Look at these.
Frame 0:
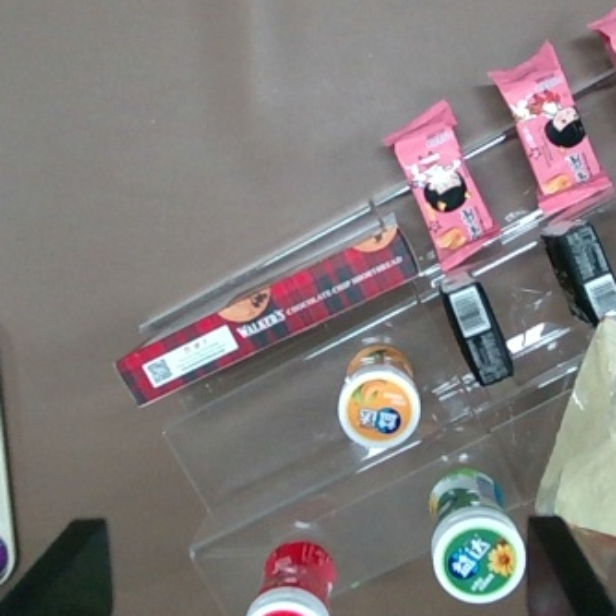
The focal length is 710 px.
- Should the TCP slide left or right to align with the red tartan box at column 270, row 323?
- Left
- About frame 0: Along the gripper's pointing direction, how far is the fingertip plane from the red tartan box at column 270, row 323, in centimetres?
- 37.6cm
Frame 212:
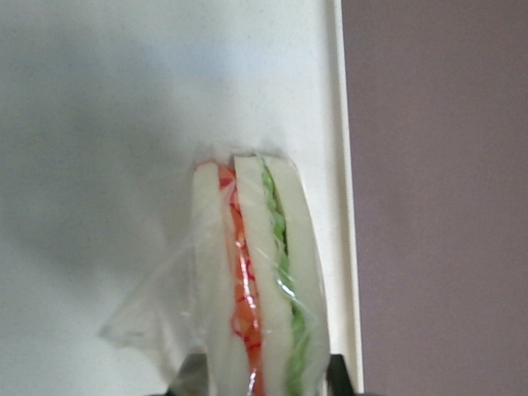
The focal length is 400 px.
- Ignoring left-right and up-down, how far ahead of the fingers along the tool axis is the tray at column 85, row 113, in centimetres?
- 3.1cm
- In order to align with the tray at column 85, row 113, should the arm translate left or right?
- Left
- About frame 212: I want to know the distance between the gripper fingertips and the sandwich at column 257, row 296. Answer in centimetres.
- 3.4cm
